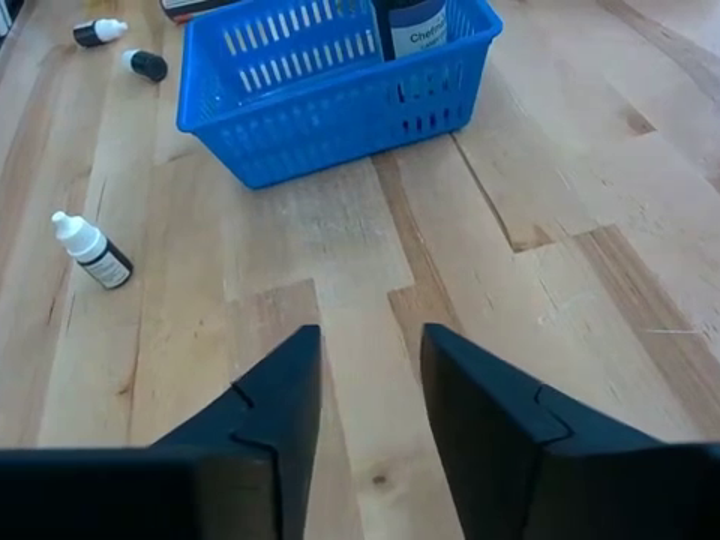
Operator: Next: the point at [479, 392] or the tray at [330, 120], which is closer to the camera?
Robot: The point at [479, 392].
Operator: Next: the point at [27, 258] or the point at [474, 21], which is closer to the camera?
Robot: The point at [474, 21].
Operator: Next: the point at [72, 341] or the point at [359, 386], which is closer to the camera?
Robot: The point at [359, 386].
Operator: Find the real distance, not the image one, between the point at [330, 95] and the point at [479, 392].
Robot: 0.179 m.
